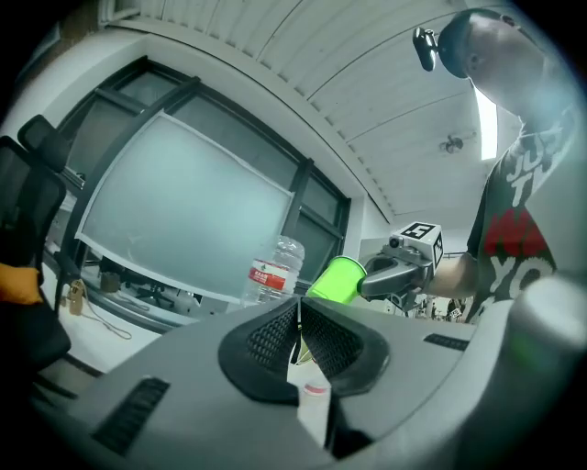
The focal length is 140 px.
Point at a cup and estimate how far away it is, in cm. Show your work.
Pixel: (337, 277)
Opposite edges: (323, 271), (355, 296)
Size in pixels = √((355 - 323)² + (296 - 271)²) = 41 px
Physical size ≈ 5.6 cm
Depth = focal length · physical size / size in pixels = 140 · 5.6 / 41 = 19.1 cm
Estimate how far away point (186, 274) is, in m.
0.891
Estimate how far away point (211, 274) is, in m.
1.015
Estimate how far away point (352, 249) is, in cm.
182.6
